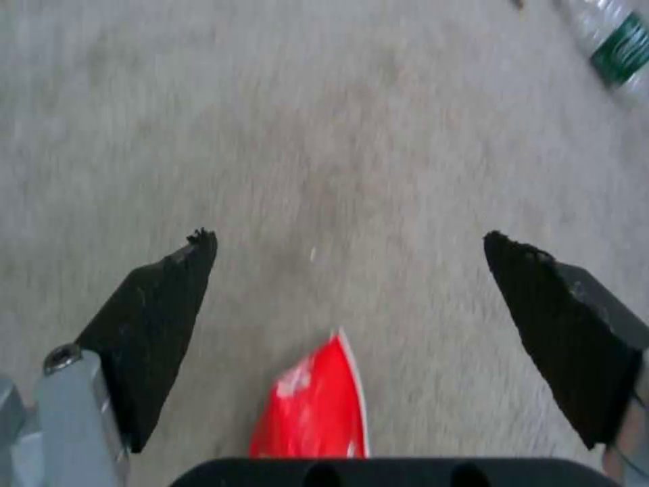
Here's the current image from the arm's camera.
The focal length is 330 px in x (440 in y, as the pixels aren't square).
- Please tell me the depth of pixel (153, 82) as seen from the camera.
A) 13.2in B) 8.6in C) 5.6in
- B
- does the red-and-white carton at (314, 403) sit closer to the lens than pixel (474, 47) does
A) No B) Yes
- B
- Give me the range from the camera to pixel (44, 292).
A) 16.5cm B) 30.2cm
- A
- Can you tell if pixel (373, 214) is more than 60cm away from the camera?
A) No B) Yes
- A
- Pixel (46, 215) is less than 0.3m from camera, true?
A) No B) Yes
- B
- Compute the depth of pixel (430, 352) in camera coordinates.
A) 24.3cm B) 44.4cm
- A
